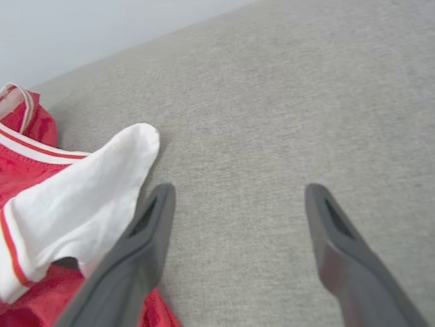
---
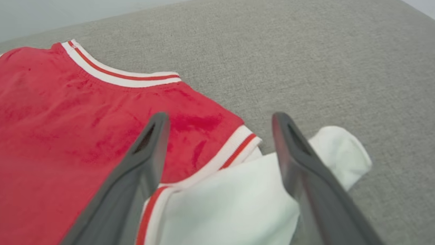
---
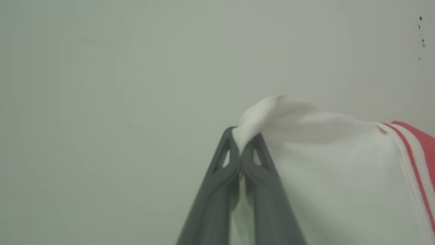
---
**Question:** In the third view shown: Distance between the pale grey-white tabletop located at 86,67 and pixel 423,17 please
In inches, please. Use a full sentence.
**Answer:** The distance separating the pale grey-white tabletop located at 86,67 and pixel 423,17 is roughly 17.8 inches.

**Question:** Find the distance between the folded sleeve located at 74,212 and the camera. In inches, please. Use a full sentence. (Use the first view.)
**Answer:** Measured from the camera, the folded sleeve located at 74,212 is 8.6 inches away.

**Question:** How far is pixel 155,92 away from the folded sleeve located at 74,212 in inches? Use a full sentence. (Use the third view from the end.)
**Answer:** The folded sleeve located at 74,212 lies at a distance from pixel 155,92 of about 6.0 inches.

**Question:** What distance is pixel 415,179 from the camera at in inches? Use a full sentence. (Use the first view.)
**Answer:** The depth of pixel 415,179 is 7.1 inches.

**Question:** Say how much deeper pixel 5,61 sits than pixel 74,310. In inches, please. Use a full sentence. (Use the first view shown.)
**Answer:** From the viewpoint, pixel 5,61 is farther than pixel 74,310 by approximately 22.5 inches.

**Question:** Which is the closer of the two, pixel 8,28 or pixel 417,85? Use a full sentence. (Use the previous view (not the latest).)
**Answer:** When pixel 8,28 and pixel 417,85 are compared by distance to the camera, the closer is pixel 417,85.

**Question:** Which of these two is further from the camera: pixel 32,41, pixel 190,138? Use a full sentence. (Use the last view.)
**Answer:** Between pixel 32,41 and pixel 190,138, the more distant from the lens is pixel 32,41.

